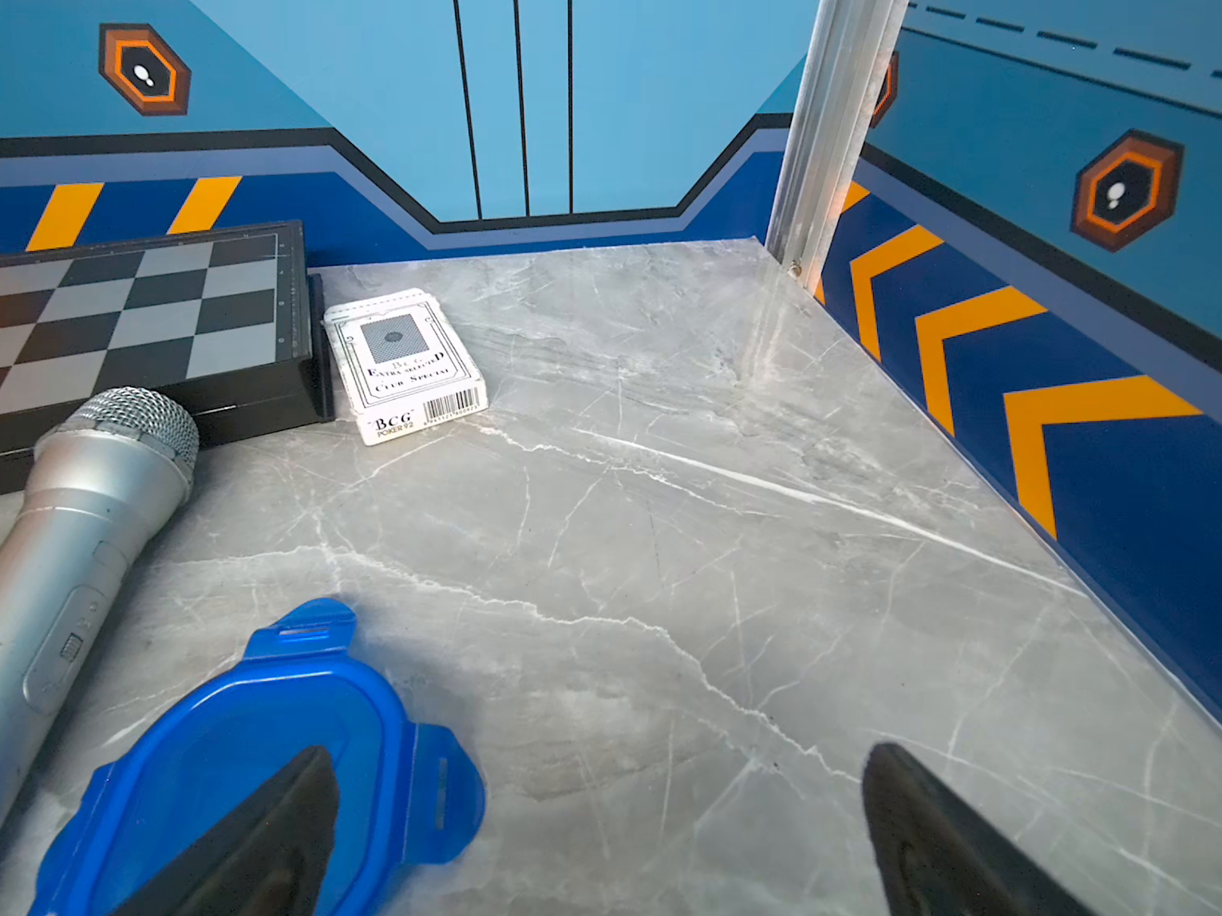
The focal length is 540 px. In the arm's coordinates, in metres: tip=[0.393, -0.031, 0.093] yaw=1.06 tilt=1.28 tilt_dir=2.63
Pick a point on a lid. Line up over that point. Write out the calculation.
Lid: at (299, 696)
Spot straight below the gripper: (594, 885)
Offset right in the picture: about -0.093 m
Offset up in the picture: about 0.041 m
Picture right, in the arm's axes = (cos(yaw), sin(yaw)) = (cos(1.06), sin(1.06)) = (0.489, 0.872)
Picture up, in the arm's axes = (-sin(yaw), cos(yaw)) = (-0.872, 0.489)
Move = offset right * picture right + offset up * picture up = -0.093 * (0.489, 0.872) + 0.041 * (-0.872, 0.489) = (-0.081, -0.061) m
New position = tip + move = (0.393, -0.031) + (-0.081, -0.061) = (0.312, -0.092) m
Distance to move = sqrt((-0.081)^2 + (-0.061)^2) = 0.101 m
Lined up already (within 0.02 m)? 0.101 >= 0.02, so no
